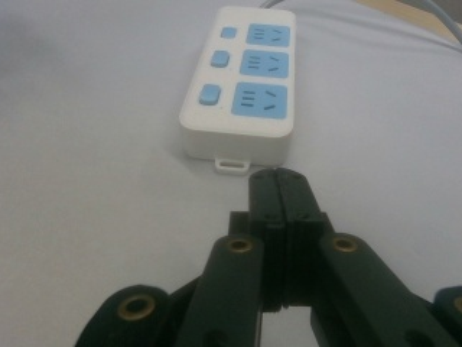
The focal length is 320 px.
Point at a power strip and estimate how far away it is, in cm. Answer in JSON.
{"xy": [244, 80], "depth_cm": 21.7}
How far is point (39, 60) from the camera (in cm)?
27.3
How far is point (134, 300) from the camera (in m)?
0.060
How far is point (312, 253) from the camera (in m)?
0.079
